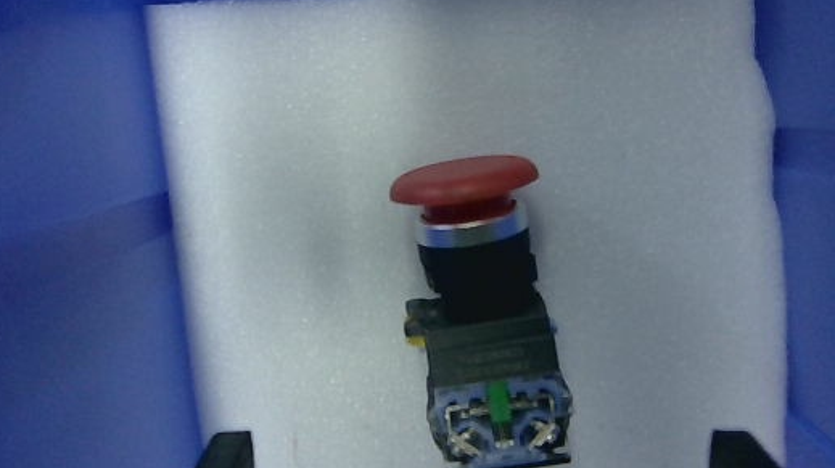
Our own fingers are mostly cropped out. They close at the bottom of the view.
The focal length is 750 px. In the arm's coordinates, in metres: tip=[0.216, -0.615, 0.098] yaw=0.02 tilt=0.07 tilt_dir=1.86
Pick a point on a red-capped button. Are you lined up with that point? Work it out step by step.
Red-capped button: pixel (460, 190)
Going straight down, the gripper lands at: (483, 402)
Error right in the image ≈ -0.004 m
Error up in the image ≈ 0.053 m
Image right, in the arm's axes = (cos(yaw), sin(yaw)) = (cos(0.02), sin(0.02)) = (1.000, 0.020)
Image up, in the arm's axes = (-sin(yaw), cos(yaw)) = (-0.020, 1.000)
Move = error right * image right + error up * image up = -0.004 * (1.000, 0.020) + 0.053 * (-0.020, 1.000) = (-0.005, 0.053) m
New position = tip + move = (0.216, -0.615) + (-0.005, 0.053) = (0.211, -0.562) m
Length of the move = sqrt((-0.005)^2 + 0.053^2) = 0.053 m
Lined up (within 0.02 m)? 0.053 >= 0.02, so no
